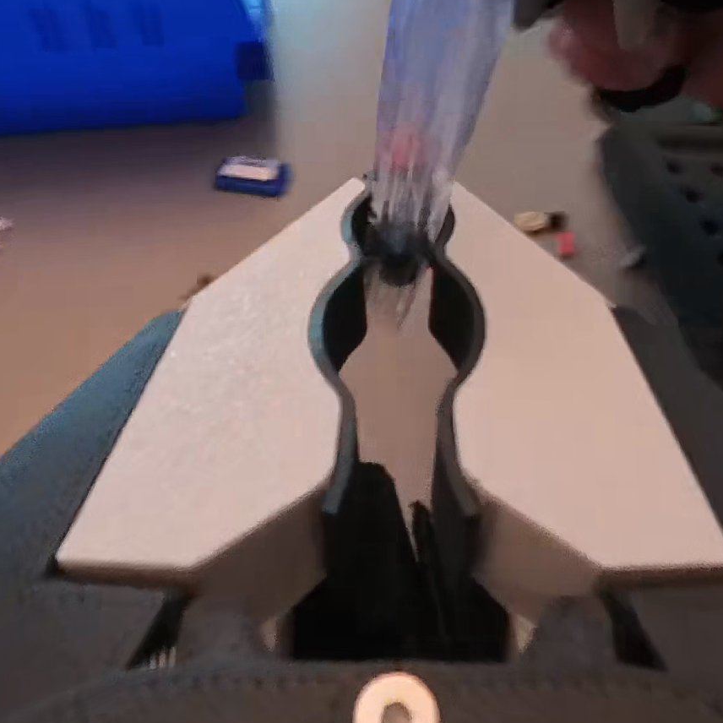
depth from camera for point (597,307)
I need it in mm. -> 93 millimeters
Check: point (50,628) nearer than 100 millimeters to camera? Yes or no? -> yes
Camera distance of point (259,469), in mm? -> 76 millimeters
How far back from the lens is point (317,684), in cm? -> 5.6 centimeters
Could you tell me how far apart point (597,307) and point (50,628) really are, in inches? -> 2.9 inches
